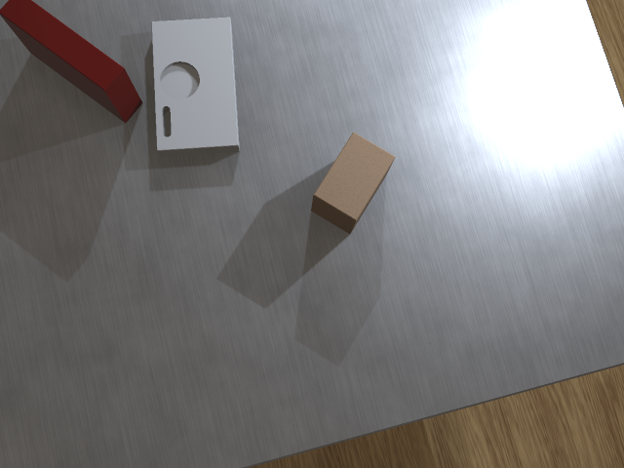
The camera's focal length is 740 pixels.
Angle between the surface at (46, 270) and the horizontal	0°
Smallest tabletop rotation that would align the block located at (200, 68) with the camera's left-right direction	85°
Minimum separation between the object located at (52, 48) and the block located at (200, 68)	0.6 inches
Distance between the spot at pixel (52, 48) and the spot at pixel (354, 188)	11.8 inches
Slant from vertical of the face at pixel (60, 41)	90°
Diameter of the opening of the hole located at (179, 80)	1.6 inches
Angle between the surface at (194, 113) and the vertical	90°
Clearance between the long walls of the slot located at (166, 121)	0.3 inches
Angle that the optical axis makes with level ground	79°
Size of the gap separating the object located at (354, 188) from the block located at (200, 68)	3.7 inches
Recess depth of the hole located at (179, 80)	0.2 inches
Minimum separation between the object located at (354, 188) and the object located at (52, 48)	8.0 inches
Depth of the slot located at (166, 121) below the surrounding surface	0.6 inches
